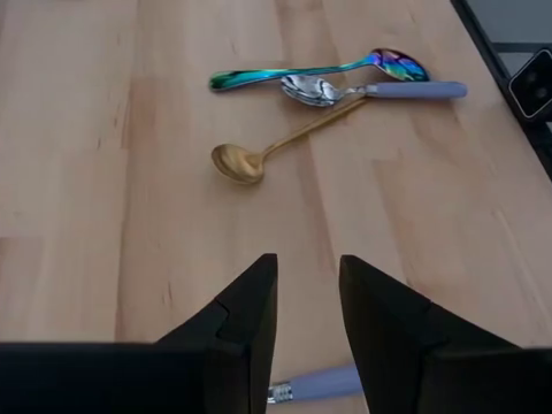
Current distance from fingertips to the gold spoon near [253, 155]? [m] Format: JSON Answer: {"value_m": 0.180}
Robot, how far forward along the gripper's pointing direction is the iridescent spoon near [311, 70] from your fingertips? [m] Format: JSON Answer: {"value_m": 0.248}
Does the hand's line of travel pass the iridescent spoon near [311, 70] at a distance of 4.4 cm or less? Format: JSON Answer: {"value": false}
